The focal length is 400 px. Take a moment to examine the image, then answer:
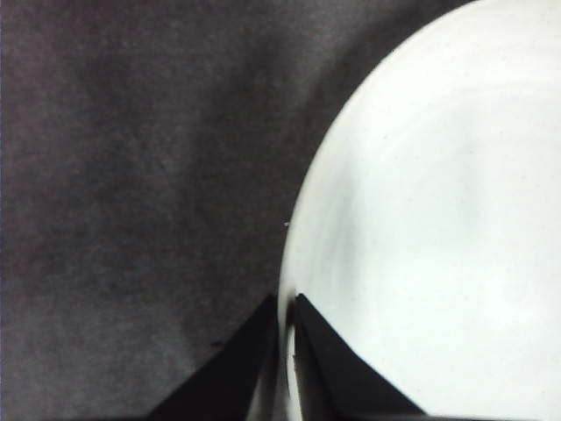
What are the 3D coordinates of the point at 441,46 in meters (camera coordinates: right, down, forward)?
(0.047, -0.050, 0.121)

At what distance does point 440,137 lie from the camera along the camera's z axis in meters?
0.139

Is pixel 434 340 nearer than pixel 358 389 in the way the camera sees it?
No

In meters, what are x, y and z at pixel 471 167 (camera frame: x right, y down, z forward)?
(0.067, -0.016, 0.145)

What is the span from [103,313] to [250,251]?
5.1cm

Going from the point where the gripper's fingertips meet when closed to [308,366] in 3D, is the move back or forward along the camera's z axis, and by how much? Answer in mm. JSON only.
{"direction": "back", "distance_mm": 33}

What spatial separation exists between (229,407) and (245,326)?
3.1cm

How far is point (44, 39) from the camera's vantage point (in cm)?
12.2

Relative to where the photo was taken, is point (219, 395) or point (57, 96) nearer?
point (219, 395)

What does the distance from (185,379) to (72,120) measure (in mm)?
91

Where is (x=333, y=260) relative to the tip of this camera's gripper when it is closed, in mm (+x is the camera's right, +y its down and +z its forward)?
(14, -13, 8)

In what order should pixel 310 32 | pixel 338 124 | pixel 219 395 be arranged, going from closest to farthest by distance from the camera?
pixel 219 395
pixel 338 124
pixel 310 32

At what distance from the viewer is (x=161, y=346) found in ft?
0.435

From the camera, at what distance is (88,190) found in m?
0.126

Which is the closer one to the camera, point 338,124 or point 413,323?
point 338,124

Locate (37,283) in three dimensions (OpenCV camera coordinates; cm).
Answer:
(-7.8, 2.3, 12.5)

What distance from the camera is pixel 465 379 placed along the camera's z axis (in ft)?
0.487

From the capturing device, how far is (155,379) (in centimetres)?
13.3

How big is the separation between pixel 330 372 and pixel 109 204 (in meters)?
0.088

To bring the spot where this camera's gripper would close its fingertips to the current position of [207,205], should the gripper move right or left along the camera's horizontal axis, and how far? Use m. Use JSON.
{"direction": "left", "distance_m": 0.028}

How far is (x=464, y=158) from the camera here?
14.4 centimetres

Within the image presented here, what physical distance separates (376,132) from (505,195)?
2.37 inches

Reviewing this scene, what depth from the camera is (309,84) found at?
13.7cm

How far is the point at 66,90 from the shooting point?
4.86 inches

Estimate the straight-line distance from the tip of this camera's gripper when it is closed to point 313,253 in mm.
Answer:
18

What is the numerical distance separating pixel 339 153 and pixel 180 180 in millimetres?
53

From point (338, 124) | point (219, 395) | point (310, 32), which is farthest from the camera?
point (310, 32)
